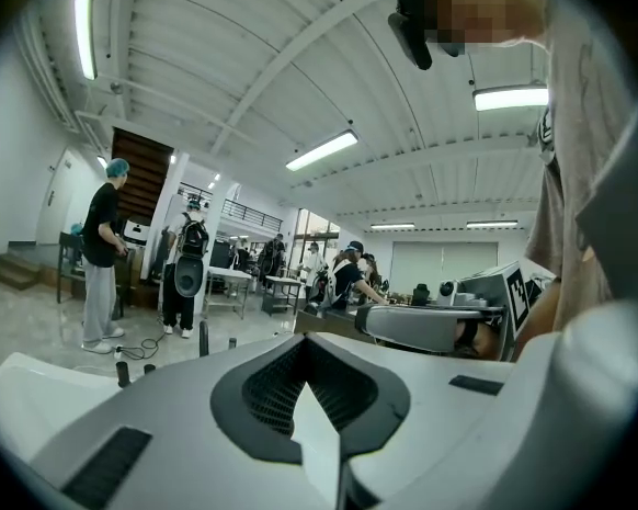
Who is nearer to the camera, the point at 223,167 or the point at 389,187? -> The point at 223,167
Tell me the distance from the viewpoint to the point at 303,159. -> 2.00m
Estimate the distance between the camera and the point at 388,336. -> 0.11m
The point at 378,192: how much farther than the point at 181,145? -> 1.38m
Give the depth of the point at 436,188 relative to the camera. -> 2.53m
